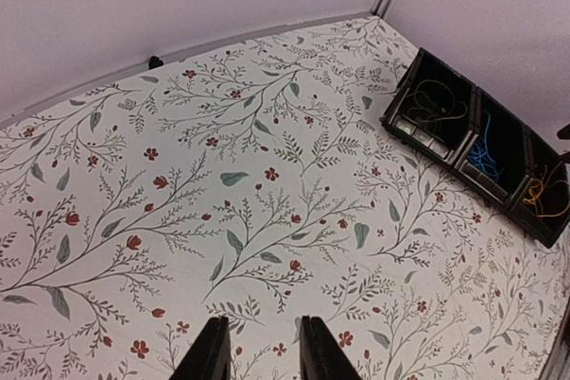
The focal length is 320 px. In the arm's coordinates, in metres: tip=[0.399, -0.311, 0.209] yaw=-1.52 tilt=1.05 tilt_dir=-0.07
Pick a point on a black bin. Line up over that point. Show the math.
Black bin: pixel (439, 126)
Where the gripper would land: (217, 347)
Offset right in the image: about 0.301 m
Offset up in the image: about 0.284 m
Image right, in the arm's axes = (cos(yaw), sin(yaw)) = (cos(-1.52), sin(-1.52)) = (0.051, -0.999)
Image up, in the arm's axes = (-sin(yaw), cos(yaw)) = (0.999, 0.051)
Move = offset right * image right + offset up * image up = 0.301 * (0.051, -0.999) + 0.284 * (0.999, 0.051) = (0.299, -0.286) m
Target = tip + move = (0.399, -0.311) + (0.299, -0.286) = (0.698, -0.597) m
Distance to move = sqrt(0.299^2 + (-0.286)^2) = 0.414 m
Lined up before moving (within 0.02 m)? 0.414 >= 0.02, so no
